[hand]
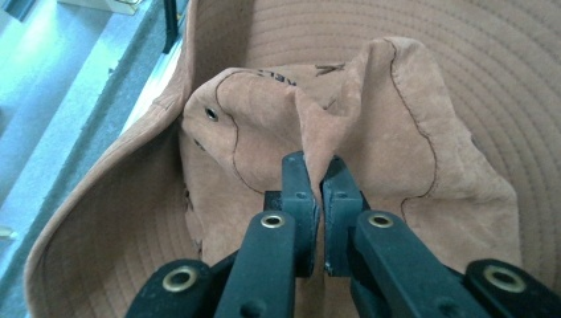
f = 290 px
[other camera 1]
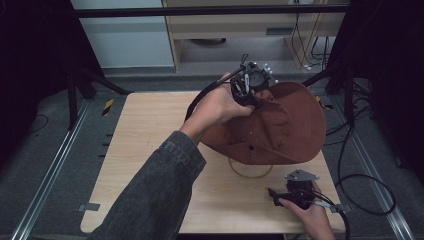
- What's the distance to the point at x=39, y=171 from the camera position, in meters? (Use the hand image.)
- approximately 1.27 meters
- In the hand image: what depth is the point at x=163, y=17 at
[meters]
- approximately 1.38 meters
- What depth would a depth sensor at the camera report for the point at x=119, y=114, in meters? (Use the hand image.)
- approximately 1.29 meters
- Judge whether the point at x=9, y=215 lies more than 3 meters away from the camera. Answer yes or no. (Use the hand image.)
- no
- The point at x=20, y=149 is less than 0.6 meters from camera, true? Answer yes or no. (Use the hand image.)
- no
